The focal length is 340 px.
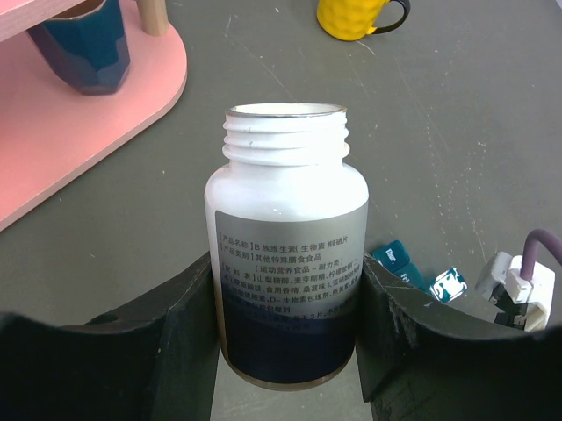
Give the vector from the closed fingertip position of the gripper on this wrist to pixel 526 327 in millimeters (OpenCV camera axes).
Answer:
(180, 68, 105)

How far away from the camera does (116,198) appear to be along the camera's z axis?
0.360 metres

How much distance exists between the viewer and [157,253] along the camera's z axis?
1.155 feet

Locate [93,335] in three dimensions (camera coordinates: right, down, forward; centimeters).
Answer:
(-2.5, 1.6, 4.5)

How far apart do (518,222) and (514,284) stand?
0.846ft

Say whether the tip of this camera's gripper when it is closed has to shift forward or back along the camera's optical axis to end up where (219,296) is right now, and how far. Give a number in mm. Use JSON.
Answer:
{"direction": "back", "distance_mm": 38}

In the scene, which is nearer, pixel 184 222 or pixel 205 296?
pixel 205 296

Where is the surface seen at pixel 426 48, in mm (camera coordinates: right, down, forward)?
(216, -250, 522)

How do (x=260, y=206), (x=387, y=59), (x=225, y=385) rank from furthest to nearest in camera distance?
(x=387, y=59)
(x=225, y=385)
(x=260, y=206)

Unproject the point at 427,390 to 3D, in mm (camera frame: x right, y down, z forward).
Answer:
(28, 35, 67)

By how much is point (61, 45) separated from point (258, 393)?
355mm

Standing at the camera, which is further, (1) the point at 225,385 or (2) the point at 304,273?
(1) the point at 225,385

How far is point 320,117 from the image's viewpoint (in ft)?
0.290

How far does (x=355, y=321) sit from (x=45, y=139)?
358 mm

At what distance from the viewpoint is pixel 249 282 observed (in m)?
0.097

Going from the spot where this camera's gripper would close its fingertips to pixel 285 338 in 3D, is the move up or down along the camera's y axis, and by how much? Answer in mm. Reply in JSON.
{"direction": "down", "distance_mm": 18}

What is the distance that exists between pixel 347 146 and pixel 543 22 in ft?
2.423

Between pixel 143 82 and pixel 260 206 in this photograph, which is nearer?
pixel 260 206

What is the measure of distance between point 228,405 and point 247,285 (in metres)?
0.281

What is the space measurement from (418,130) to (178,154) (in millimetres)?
318

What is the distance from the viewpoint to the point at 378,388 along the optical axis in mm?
97

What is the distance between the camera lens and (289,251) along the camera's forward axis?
3.60 inches

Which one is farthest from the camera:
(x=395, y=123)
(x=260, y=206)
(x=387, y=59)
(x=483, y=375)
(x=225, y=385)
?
(x=387, y=59)

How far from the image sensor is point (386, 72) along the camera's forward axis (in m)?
0.491

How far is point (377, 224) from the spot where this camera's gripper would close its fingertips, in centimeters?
28.6

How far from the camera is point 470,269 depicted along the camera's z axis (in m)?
0.420

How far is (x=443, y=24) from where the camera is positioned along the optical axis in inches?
21.52
